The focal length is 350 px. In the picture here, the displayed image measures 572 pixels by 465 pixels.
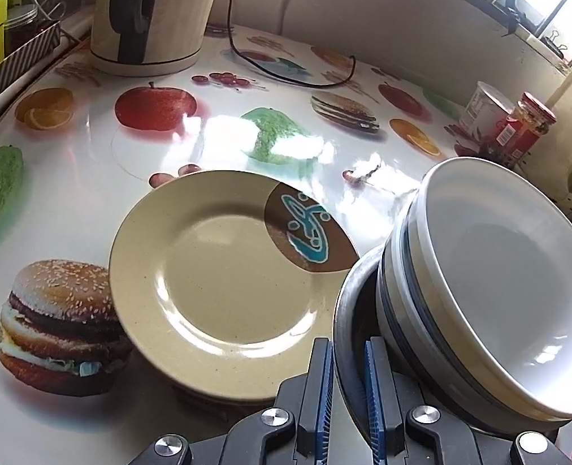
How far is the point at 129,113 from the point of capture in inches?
11.38

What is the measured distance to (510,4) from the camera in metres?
0.485

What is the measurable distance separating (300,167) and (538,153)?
0.552 meters

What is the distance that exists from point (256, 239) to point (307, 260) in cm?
3.4

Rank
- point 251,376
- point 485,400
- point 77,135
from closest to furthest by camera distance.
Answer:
point 485,400 < point 251,376 < point 77,135

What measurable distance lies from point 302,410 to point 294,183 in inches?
9.15

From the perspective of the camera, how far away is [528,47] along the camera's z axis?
1.668ft

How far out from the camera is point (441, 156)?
427 millimetres

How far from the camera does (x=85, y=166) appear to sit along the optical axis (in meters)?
0.239

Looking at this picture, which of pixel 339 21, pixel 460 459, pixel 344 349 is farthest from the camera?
pixel 339 21

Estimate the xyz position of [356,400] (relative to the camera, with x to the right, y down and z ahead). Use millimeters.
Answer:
(22, 56, 105)

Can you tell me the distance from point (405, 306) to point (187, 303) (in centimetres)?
12.2

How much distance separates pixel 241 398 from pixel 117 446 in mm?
76

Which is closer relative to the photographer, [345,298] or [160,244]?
[345,298]

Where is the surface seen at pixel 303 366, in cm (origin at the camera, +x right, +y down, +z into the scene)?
(0.8, 6.6, 16.4)

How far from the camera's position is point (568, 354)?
0.107 meters

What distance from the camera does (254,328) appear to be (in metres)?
0.180

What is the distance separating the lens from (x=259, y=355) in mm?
168

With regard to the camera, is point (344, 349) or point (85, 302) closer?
point (344, 349)

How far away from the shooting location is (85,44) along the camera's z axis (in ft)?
1.158

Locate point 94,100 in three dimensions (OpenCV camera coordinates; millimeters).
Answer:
(-193, -130, 288)

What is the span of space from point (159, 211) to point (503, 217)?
18.5 cm

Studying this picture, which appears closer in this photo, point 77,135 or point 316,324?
point 316,324
